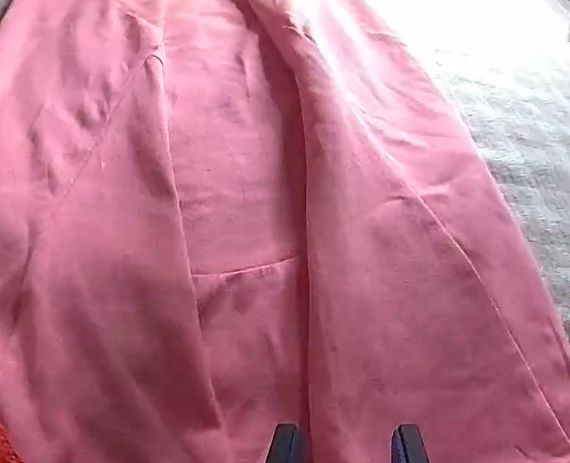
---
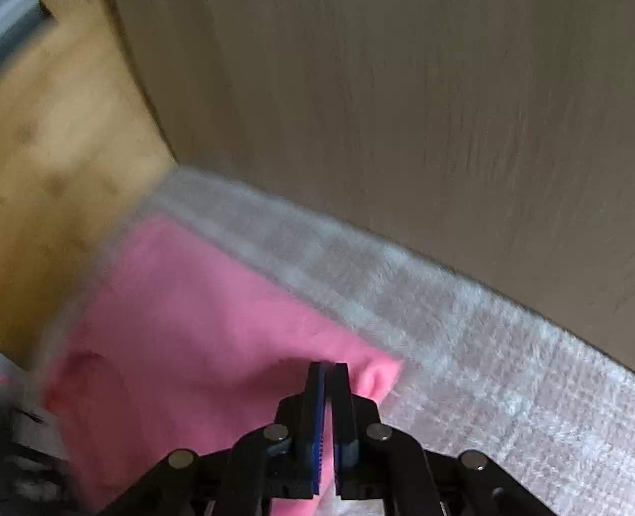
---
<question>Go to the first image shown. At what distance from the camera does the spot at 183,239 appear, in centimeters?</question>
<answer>16.5 centimetres</answer>
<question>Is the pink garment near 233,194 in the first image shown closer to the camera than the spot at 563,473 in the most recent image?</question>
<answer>No</answer>
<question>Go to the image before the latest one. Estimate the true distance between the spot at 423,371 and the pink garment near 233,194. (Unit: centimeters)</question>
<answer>9.7 centimetres</answer>
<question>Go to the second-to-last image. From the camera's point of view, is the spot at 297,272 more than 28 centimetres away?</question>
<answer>No</answer>
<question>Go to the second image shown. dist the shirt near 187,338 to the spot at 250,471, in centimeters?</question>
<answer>13.5 centimetres</answer>
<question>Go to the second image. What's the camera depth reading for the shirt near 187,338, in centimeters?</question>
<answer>17.6 centimetres</answer>
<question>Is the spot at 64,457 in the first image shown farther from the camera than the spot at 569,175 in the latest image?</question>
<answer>Yes</answer>
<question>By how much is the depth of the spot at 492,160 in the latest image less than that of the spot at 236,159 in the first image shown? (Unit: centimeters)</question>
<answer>8.1 centimetres</answer>
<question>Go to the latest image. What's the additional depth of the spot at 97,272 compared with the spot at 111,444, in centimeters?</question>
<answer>12.9 centimetres</answer>
